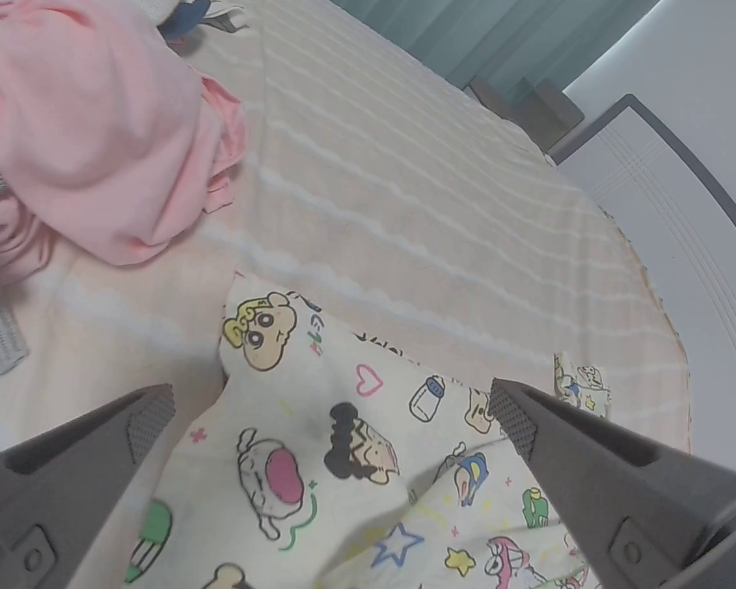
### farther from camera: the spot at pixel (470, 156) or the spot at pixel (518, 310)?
The spot at pixel (470, 156).

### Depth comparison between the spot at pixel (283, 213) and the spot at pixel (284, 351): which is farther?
The spot at pixel (283, 213).

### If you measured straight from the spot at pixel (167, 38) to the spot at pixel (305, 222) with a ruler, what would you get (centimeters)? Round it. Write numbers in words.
Twenty-three centimetres.

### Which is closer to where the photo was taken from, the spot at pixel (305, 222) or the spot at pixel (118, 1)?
The spot at pixel (118, 1).

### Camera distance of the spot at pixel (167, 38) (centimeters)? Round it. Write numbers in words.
Twenty-two centimetres.

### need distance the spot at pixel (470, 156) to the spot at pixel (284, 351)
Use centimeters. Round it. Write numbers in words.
Fifty-eight centimetres.

